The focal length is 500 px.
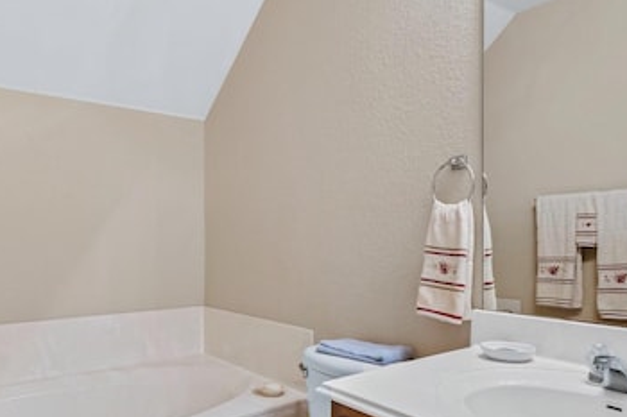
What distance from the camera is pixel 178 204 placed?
9.48 feet

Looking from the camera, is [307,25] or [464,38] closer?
[464,38]

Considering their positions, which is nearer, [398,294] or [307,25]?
[398,294]

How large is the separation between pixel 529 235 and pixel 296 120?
3.97 feet

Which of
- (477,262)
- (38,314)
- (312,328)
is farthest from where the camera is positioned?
(38,314)

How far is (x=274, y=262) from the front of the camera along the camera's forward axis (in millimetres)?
2314

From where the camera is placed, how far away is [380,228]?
1.75 metres

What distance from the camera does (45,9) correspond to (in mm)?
2244

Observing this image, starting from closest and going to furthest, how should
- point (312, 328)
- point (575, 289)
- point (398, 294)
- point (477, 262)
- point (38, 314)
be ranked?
point (575, 289), point (477, 262), point (398, 294), point (312, 328), point (38, 314)

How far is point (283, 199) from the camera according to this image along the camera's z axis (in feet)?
7.43

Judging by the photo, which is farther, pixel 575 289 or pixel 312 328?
pixel 312 328

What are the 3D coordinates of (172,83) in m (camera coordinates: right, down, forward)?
(-0.71, -0.64, 2.72)

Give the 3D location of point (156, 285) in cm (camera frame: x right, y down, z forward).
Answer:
(-83, 42, 278)

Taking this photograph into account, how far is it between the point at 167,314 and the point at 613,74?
7.90 feet

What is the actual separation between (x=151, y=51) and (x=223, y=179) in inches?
27.8

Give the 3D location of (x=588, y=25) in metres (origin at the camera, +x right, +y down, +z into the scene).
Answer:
(0.68, -0.45, 1.19)

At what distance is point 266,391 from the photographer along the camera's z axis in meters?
2.09

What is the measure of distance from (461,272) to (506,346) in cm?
25

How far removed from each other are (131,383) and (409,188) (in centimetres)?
172

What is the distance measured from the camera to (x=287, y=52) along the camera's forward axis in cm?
229

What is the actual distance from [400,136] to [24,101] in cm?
181

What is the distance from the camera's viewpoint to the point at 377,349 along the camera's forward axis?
5.08ft

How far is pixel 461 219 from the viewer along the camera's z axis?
1.38 m
